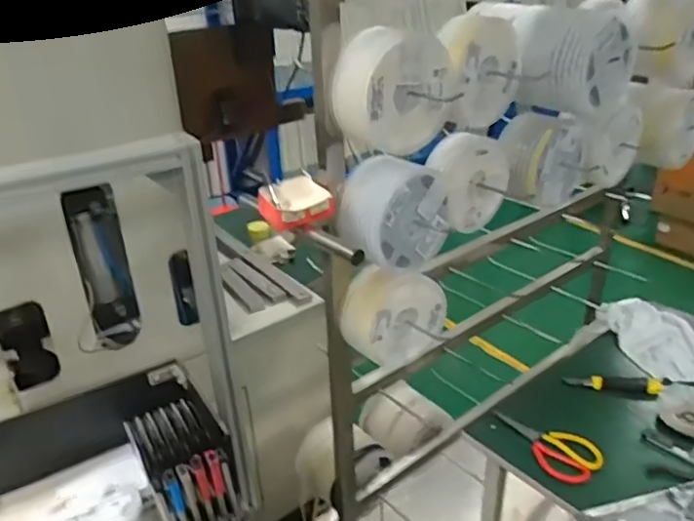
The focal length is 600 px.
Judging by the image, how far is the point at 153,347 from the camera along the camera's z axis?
124.9 cm

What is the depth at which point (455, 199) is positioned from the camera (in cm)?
105.3

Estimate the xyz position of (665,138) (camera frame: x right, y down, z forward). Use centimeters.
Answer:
(77.2, -29.7, 144.6)

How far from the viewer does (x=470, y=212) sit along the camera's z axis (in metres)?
1.111

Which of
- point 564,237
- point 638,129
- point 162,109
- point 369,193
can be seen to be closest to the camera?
point 369,193

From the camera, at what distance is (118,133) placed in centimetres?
137.8

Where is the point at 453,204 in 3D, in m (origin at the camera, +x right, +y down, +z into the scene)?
(0.188, -0.099, 1.048)

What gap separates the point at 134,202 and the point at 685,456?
1065 mm

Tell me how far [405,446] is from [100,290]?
78.9cm

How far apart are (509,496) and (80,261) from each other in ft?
4.646

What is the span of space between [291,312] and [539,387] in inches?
24.54

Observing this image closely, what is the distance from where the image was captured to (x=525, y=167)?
1162mm

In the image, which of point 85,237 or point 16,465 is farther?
point 85,237

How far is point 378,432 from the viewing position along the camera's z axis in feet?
4.828

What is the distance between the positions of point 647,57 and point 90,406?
142.9 cm

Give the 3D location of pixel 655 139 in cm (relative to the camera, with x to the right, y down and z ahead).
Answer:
(75.1, -29.5, 145.0)

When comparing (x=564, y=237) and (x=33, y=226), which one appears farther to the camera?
(x=564, y=237)

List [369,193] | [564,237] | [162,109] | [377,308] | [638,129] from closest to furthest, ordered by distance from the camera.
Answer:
[369,193]
[377,308]
[162,109]
[638,129]
[564,237]

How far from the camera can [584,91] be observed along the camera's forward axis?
3.503 ft

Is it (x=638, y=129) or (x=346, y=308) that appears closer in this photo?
(x=346, y=308)

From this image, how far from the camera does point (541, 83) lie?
3.530ft

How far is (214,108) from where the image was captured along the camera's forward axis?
133.5 cm

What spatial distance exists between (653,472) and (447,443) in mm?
568
